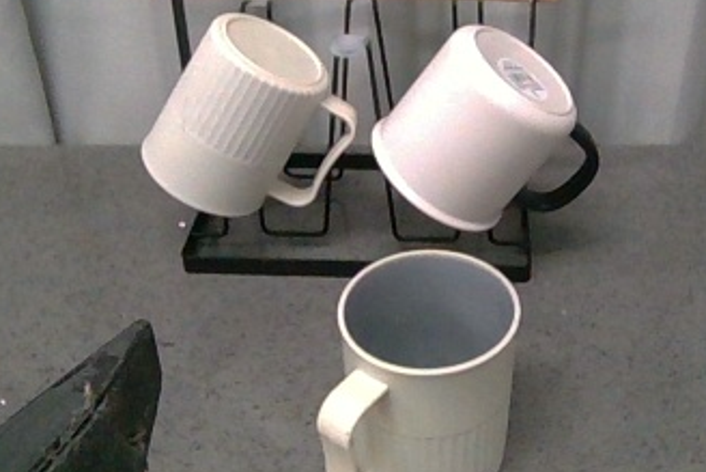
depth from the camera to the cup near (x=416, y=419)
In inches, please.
Close to 14.5 in.

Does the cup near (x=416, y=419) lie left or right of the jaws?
Hmm, left.

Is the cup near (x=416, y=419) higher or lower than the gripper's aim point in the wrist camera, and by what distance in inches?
Offset is 8.5 in down.

